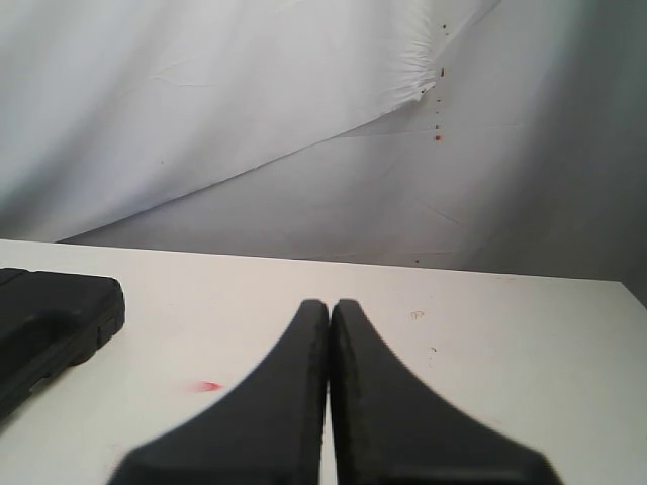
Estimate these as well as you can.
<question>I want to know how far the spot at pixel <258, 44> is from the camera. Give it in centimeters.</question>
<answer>85.4 cm</answer>
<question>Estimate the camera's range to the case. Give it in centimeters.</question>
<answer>47.3 cm</answer>
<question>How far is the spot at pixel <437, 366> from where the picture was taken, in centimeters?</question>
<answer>49.6 cm</answer>
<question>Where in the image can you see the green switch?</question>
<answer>No green switch in view</answer>
